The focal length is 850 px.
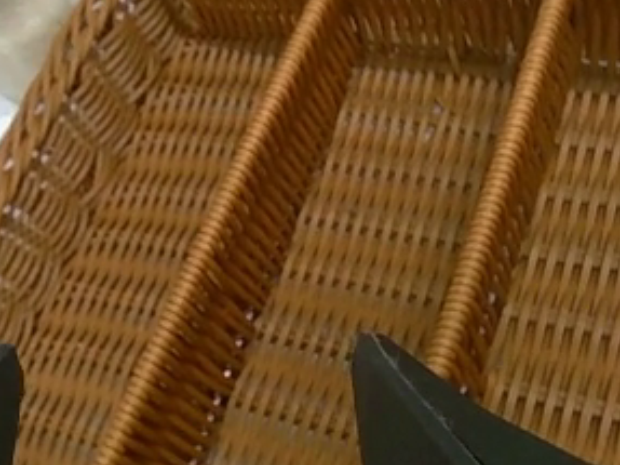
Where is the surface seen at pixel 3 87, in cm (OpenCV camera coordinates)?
(-14.8, -7.0, 39.9)

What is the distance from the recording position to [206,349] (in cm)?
28.7

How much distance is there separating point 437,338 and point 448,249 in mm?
78

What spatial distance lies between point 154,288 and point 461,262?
13.7cm

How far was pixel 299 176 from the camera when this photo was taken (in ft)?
1.081

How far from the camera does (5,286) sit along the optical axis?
0.325m

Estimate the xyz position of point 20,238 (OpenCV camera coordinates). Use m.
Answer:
(-0.115, 0.003, 0.329)

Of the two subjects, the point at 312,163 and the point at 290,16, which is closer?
the point at 312,163

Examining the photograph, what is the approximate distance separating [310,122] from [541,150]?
85 mm

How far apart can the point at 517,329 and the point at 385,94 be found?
11.6 cm

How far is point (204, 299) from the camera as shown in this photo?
0.916 feet

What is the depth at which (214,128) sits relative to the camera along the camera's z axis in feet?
1.211

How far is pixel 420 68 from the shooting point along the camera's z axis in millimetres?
354

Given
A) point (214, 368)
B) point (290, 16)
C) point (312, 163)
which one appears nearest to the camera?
point (214, 368)

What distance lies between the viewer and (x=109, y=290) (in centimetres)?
34.3

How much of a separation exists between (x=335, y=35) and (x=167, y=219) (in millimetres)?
101

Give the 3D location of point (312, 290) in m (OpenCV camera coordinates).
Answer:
(0.000, 0.022, 0.318)

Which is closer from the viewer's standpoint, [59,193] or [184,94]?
[59,193]

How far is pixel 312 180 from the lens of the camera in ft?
1.118

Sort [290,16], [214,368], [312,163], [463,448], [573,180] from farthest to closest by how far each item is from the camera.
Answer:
[290,16], [312,163], [573,180], [214,368], [463,448]

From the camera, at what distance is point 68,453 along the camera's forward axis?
31.2 cm

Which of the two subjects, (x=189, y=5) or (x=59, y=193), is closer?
(x=59, y=193)

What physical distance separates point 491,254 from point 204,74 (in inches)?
7.12
